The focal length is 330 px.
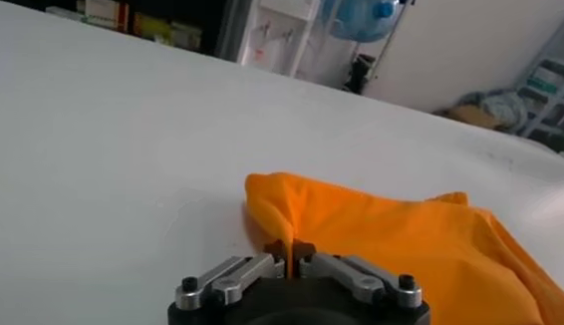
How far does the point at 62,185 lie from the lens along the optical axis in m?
0.228

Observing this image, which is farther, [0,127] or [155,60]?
[155,60]

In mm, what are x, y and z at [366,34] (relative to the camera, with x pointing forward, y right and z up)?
(1534, 388, 591)

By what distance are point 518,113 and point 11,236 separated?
2795mm

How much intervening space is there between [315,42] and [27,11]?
1.619 m

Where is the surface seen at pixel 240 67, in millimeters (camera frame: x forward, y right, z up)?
(575, -73, 166)

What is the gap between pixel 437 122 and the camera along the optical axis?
0.712 meters

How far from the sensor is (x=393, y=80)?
2197mm

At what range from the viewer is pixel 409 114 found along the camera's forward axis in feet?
2.230

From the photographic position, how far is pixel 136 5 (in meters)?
1.564

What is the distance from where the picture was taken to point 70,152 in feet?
0.852

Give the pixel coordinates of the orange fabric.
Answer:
(369,242)

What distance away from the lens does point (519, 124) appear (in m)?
2.320

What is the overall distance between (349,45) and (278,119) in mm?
1697

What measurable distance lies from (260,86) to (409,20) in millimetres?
1795

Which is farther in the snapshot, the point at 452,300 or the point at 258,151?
the point at 258,151

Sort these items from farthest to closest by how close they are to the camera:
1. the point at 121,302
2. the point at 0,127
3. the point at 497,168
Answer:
the point at 497,168, the point at 0,127, the point at 121,302

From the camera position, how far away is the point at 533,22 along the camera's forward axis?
2162 mm
